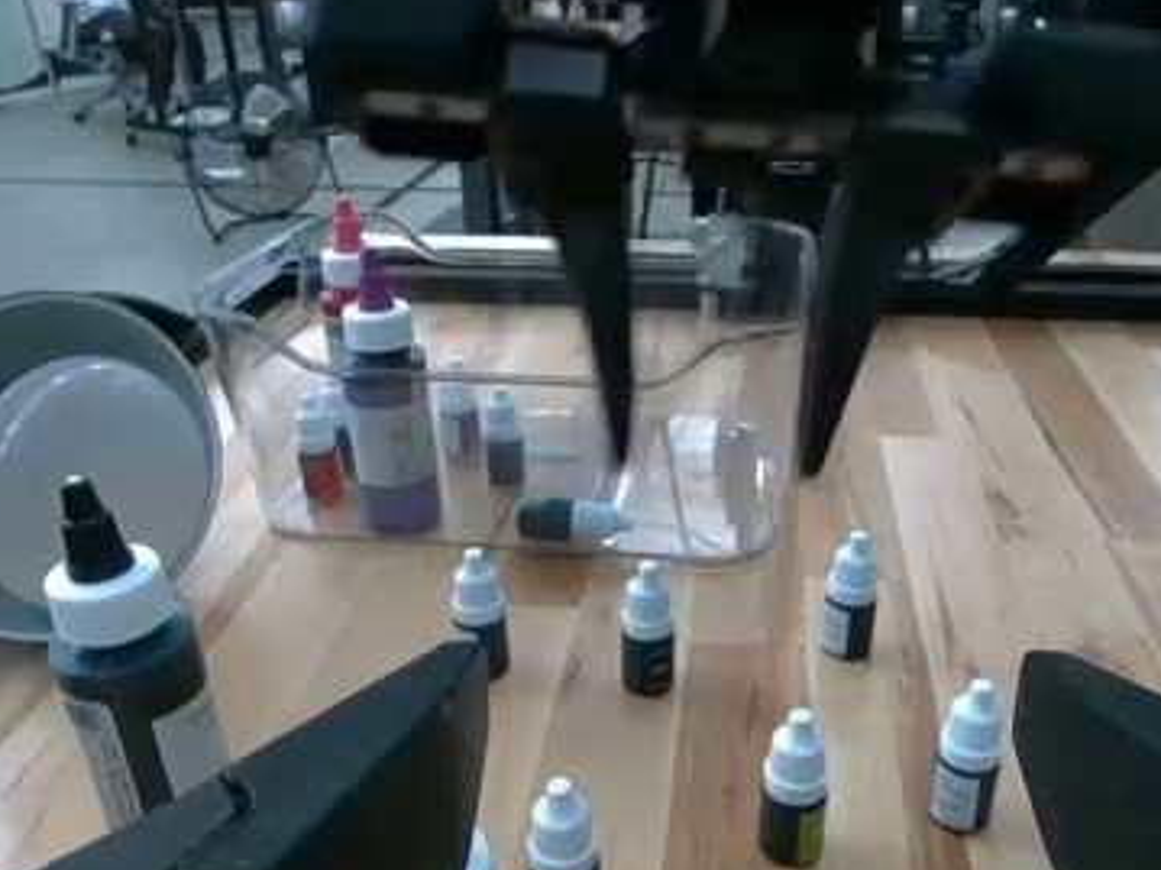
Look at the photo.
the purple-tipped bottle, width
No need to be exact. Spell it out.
thirty-two millimetres
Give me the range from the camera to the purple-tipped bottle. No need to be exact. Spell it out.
four hundred thirty-one millimetres
